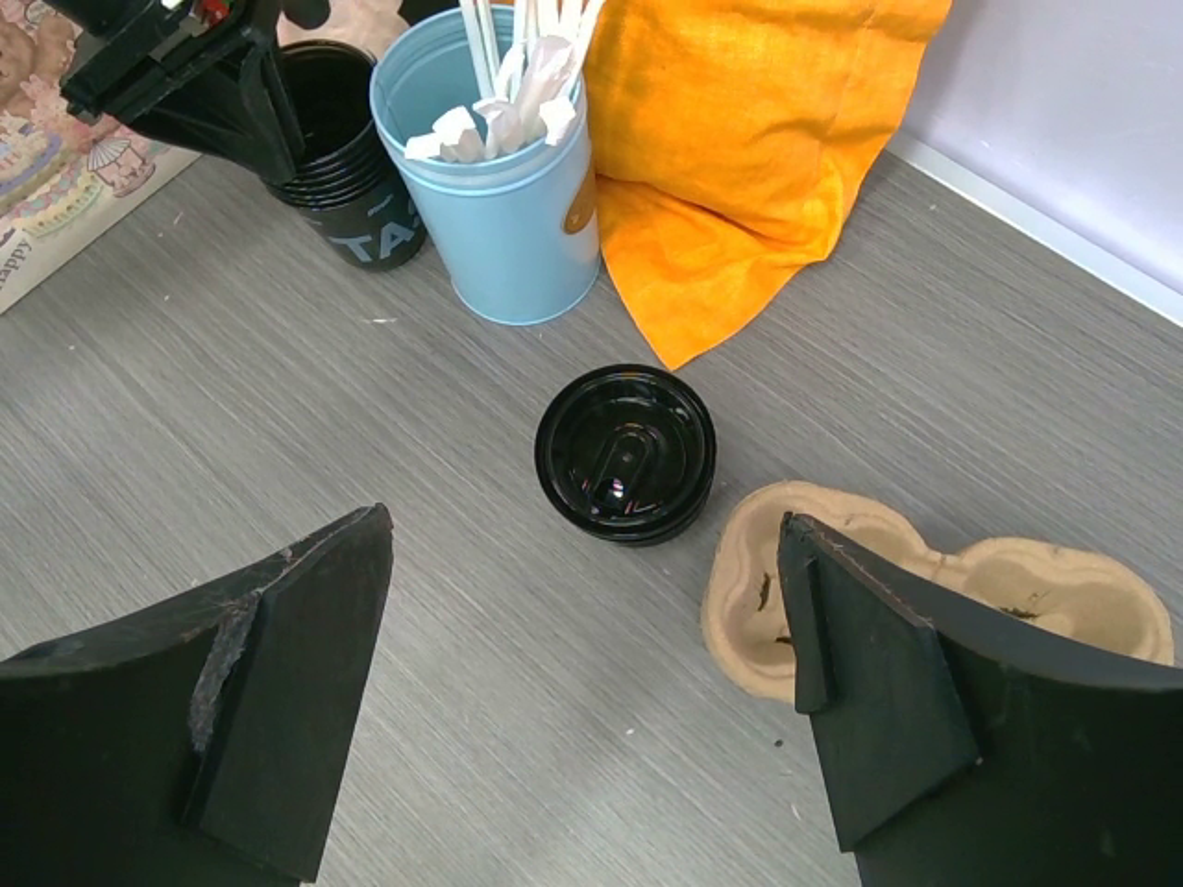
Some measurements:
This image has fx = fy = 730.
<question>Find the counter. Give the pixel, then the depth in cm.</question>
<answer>(463,610), 42.7 centimetres</answer>
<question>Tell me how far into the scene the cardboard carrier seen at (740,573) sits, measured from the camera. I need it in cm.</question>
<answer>about 36.0 centimetres</answer>
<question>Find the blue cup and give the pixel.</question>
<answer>(500,204)</answer>
